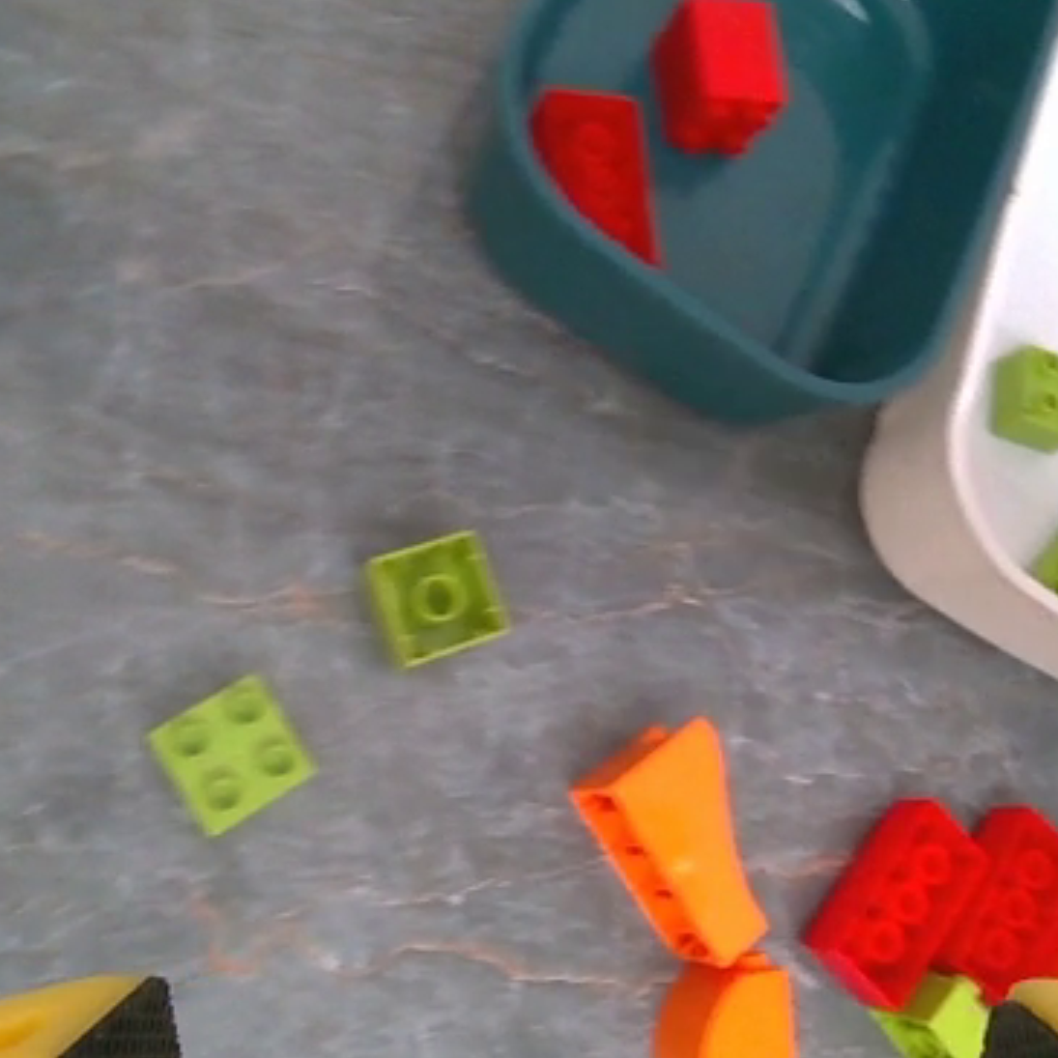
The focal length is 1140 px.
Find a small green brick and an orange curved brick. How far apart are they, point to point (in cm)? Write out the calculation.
Small green brick: at (236, 757), depth ≈ 29.7 cm
Orange curved brick: at (726, 1018), depth ≈ 32.8 cm
Offset in the image plane ≈ 15.4 cm
Depth offset = 32.8 - 29.7 = 3.1 cm
Straight-line distance = sqrt(offset in the image plane^2 + depth offset^2) = sqrt(15.4^2 + 3.1^2) = 15.7 cm
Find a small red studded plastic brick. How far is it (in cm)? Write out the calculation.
Pixel: (885, 917)
Opposite edges: (843, 984), (953, 821)
Apparent size = sqrt((953 - 843)^2 + (984 - 821)^2) = 197 px
Physical size ≈ 6.7 cm
Depth = focal length * physical size / apparent size = 1140 * 6.7 / 197 = 38.8 cm
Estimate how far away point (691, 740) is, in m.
0.337
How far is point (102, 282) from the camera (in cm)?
32.2
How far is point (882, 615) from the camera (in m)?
0.413
